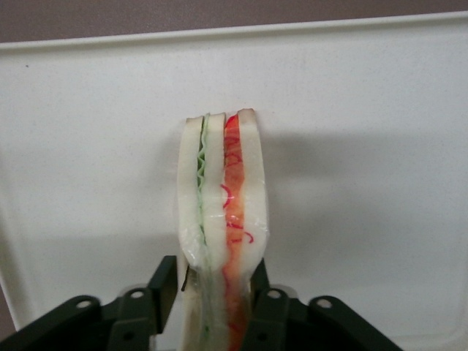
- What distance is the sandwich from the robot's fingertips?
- about 4.5 cm
